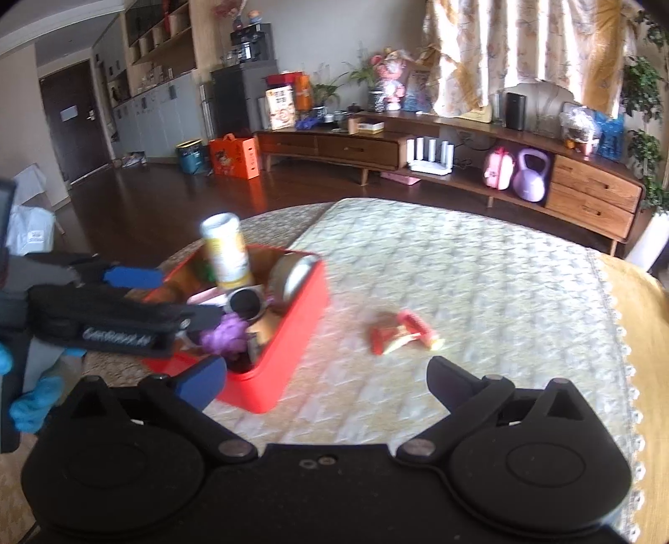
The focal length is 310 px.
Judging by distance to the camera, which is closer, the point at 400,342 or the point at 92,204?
the point at 400,342

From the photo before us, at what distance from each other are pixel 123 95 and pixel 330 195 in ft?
12.411

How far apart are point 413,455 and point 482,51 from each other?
181.0 cm

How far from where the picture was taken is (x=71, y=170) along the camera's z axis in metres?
3.351

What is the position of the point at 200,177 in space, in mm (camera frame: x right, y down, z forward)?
(-1110, -947, 2444)

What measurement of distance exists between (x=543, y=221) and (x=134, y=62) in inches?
176.61

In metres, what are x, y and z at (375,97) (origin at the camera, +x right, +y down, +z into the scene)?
(0.276, -1.109, 1.586)

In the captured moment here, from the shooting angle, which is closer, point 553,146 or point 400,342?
point 400,342

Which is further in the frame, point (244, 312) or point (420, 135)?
point (420, 135)

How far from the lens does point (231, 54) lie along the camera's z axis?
190.1cm

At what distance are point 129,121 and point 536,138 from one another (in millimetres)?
4457

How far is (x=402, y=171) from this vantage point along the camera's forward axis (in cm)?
165.8

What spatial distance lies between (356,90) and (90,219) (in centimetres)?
249.7

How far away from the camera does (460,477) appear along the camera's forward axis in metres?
0.045

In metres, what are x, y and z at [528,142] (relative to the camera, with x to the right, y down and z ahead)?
(0.965, -0.690, 1.161)

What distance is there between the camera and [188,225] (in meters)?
1.752

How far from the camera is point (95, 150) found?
141.57 inches

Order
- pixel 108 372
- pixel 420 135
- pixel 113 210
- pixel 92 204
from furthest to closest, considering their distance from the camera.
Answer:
pixel 92 204 > pixel 113 210 > pixel 420 135 > pixel 108 372

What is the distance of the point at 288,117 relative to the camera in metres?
2.029

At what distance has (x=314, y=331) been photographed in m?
0.351

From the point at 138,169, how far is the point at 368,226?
12.905 ft

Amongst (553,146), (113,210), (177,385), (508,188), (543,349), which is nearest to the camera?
(177,385)

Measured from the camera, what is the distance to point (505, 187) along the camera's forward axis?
136.4cm
